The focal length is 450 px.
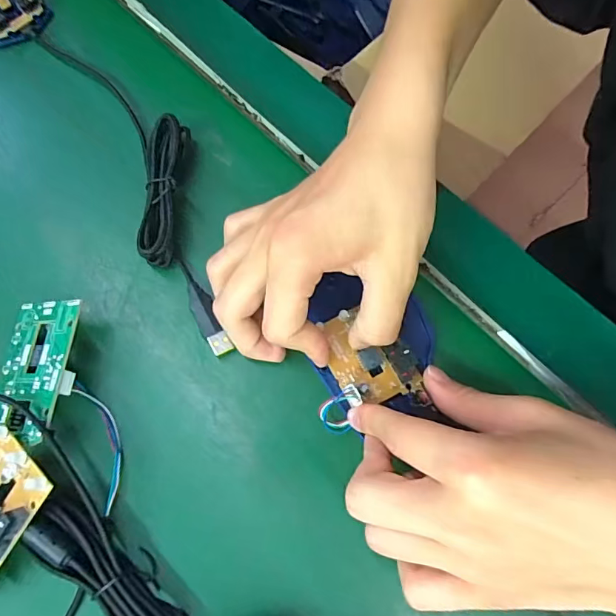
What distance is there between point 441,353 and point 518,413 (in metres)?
0.07

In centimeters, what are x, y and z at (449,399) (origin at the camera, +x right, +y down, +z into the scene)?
(7.3, 4.7, 23.3)

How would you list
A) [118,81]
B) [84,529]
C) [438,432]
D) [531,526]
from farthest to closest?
[118,81], [84,529], [438,432], [531,526]

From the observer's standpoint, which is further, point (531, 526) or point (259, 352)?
point (259, 352)

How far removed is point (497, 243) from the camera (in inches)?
11.49

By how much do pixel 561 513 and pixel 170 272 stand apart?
236 mm

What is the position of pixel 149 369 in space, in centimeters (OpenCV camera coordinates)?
(-9.6, 3.7, 27.2)

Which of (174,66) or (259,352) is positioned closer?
(259,352)

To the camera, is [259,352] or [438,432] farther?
[259,352]

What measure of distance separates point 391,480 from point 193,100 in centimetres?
28.5

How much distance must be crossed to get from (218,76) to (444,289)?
0.23 metres

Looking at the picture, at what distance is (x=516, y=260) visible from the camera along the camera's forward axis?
28.7 cm

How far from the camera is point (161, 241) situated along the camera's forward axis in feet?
0.89

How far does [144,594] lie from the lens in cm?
21.9

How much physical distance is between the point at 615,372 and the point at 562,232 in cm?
21.1

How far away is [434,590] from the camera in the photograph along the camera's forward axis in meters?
0.20

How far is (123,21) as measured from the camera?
0.36 metres

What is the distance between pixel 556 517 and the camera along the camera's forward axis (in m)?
0.17

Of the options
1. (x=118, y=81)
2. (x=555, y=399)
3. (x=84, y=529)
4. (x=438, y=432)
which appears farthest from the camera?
(x=118, y=81)

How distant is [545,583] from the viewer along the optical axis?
17.7 centimetres

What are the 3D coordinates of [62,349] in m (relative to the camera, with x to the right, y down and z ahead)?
(-0.132, 0.022, 0.242)

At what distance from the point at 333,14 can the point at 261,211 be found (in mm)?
615

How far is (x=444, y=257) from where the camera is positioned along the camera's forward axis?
291 millimetres
